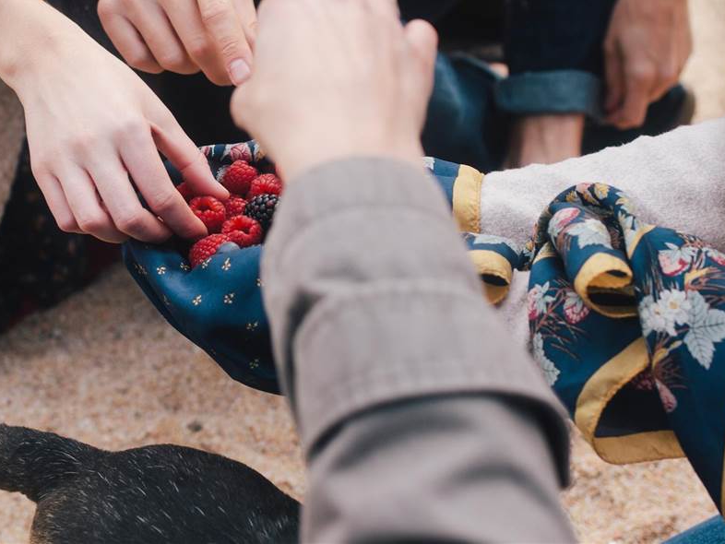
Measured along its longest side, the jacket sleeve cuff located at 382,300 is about 16.4 cm.
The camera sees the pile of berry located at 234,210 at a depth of 78.8 cm.
